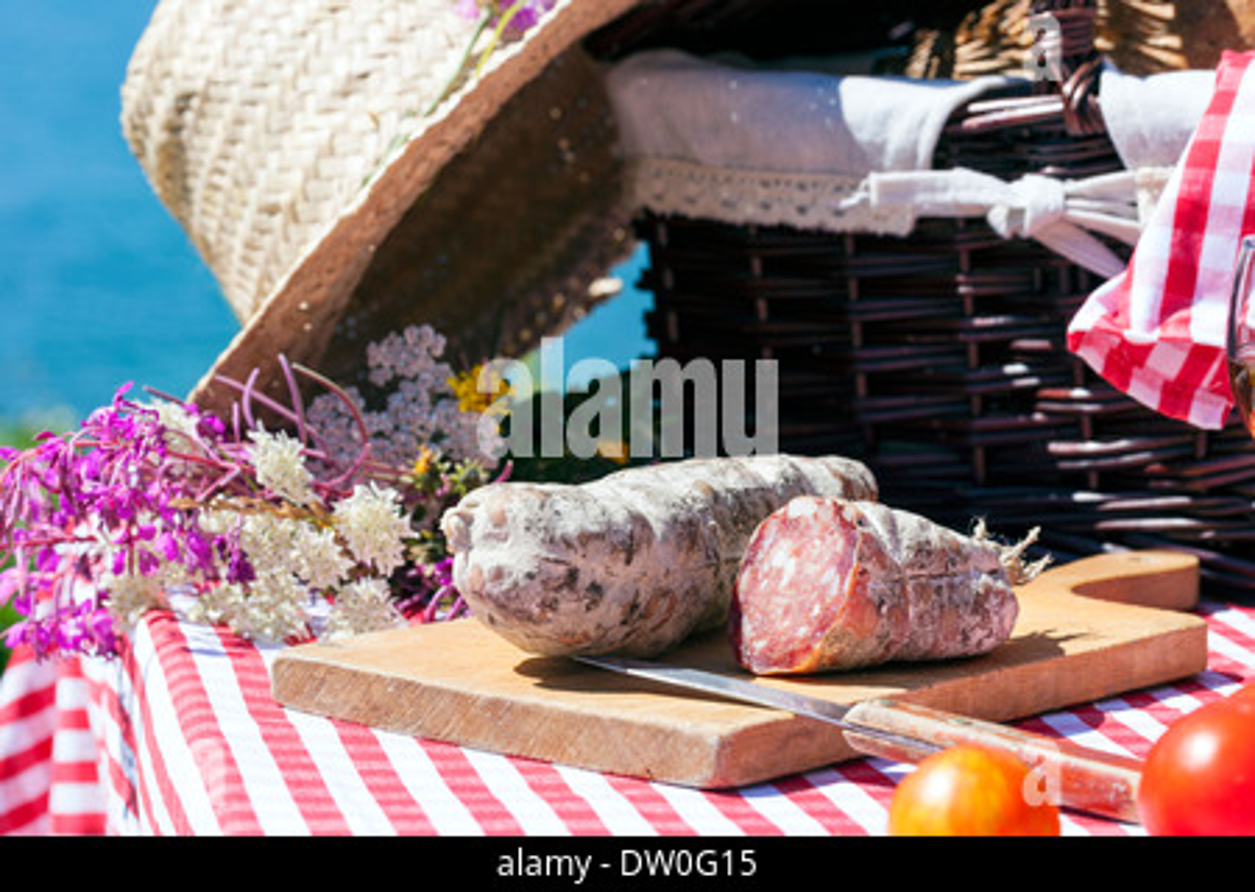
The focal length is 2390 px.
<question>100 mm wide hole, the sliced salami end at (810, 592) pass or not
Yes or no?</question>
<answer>yes</answer>
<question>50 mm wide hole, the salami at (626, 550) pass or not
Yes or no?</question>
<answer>no</answer>
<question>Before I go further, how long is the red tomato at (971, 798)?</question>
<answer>~49 mm</answer>
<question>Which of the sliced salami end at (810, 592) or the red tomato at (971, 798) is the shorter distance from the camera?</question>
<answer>the red tomato</answer>
